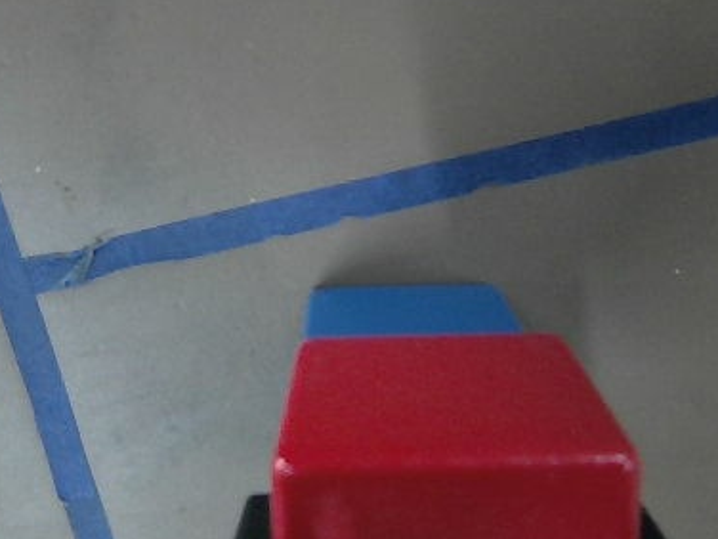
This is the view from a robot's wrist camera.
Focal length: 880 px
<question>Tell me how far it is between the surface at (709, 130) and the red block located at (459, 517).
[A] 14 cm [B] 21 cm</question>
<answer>[A]</answer>
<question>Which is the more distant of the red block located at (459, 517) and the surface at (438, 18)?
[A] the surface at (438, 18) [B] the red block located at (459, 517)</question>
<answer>[A]</answer>
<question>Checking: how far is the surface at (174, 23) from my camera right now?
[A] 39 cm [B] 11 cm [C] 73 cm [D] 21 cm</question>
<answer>[D]</answer>
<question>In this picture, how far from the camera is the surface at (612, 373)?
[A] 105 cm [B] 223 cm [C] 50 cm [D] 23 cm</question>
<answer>[D]</answer>
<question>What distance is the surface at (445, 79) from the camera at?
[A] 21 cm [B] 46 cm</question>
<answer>[A]</answer>
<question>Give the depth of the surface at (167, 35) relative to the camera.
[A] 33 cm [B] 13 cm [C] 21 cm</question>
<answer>[C]</answer>
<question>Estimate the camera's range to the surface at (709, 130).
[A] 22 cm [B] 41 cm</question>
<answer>[A]</answer>
